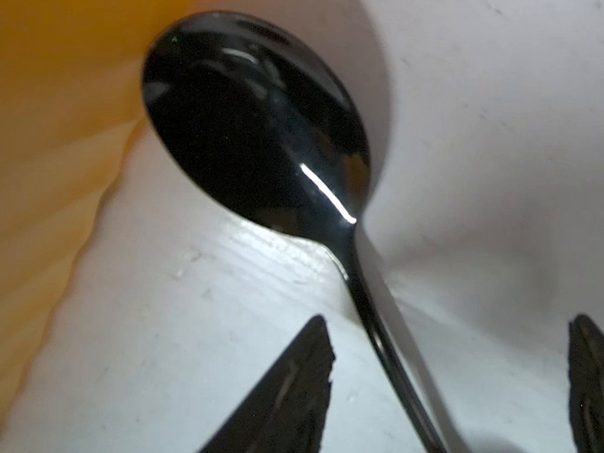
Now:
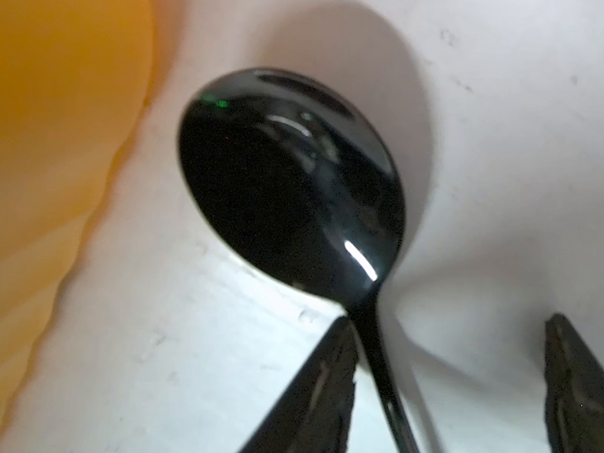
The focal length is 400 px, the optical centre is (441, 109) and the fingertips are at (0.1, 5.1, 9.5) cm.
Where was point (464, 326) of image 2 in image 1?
[459, 289]
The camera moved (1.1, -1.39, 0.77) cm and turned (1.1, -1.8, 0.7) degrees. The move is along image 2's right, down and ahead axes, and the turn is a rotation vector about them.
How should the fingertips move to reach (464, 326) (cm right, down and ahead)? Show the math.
Same point in image 1: (459, 289)
Lens distortion: small, but non-square pixels can throw off triangulation
Depth by eye ≈ 9.2 cm
Right of the camera ≈ 0.5 cm
Down from the camera ≈ 4.7 cm
Offset = (right, down, depth) - fingertips = (0.5, 4.7, 9.2) - (0.1, 5.1, 9.5) = (0.4, -0.4, -0.3) cm
Would the fingertips close on that exact spot? yes
